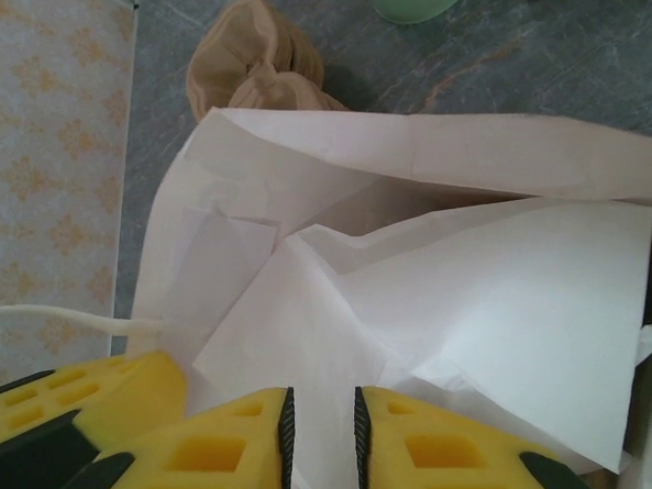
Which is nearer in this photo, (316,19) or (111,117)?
(316,19)

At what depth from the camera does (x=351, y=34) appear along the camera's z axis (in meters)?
0.407

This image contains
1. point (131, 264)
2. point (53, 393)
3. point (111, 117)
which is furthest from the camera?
point (111, 117)

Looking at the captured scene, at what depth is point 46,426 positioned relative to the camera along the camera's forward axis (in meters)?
0.102

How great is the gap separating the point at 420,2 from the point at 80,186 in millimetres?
542

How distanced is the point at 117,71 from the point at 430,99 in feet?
1.817

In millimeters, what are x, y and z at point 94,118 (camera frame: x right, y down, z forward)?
(-356, -194, 652)

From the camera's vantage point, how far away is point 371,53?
15.46 inches

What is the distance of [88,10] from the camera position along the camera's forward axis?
2.113 ft

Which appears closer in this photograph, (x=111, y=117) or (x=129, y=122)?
(x=129, y=122)

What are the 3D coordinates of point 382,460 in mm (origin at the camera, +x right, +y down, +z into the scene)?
(8, 31, 62)

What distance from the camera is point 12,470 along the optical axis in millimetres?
93

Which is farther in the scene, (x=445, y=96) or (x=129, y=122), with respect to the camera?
(x=129, y=122)

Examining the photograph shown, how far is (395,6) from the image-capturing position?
0.353 metres

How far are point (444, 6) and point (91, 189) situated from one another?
557 mm

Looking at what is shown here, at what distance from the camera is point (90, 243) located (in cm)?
65.0

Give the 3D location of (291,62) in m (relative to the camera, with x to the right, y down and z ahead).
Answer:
(-0.027, -0.143, 0.336)

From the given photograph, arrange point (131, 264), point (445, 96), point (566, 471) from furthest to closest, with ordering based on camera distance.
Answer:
point (131, 264) → point (445, 96) → point (566, 471)

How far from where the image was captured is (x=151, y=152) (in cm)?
57.3

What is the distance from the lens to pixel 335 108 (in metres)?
0.299

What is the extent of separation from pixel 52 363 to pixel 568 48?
70.9 centimetres

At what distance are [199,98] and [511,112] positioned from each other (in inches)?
10.11

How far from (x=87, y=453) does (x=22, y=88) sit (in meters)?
0.644
